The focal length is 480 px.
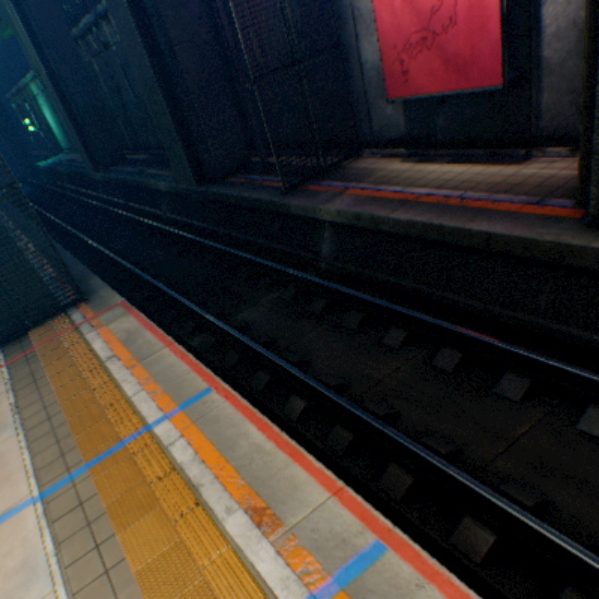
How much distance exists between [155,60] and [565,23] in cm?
1040

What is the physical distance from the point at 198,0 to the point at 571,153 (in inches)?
411

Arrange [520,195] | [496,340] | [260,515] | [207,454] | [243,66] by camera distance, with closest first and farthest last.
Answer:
1. [260,515]
2. [207,454]
3. [496,340]
4. [520,195]
5. [243,66]

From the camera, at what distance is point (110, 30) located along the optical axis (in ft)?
73.1

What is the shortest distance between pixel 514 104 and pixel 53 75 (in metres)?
23.2

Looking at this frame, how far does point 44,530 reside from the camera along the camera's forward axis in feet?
14.6

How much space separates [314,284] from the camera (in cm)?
987

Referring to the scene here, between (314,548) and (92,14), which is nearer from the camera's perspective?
(314,548)

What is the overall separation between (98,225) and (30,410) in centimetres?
1611

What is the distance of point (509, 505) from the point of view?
14.8 ft

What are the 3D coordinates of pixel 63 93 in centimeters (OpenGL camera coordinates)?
(-1210, 1030, -2486)

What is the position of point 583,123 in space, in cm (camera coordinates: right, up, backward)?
(356, 216, -687)

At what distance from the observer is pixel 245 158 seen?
1576 centimetres

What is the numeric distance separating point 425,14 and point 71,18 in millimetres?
24288

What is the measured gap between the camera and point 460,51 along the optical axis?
910cm

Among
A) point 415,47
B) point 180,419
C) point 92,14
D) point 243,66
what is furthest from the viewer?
point 92,14

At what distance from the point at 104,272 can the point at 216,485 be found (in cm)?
1243

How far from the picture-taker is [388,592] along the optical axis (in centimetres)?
321

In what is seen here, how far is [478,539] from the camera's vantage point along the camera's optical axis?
4535 millimetres

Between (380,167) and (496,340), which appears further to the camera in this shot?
(380,167)

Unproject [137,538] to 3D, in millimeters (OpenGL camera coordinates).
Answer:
(-1510, -2220, -4090)

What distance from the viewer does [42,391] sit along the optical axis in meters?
7.00

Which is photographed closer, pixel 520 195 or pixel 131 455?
pixel 131 455
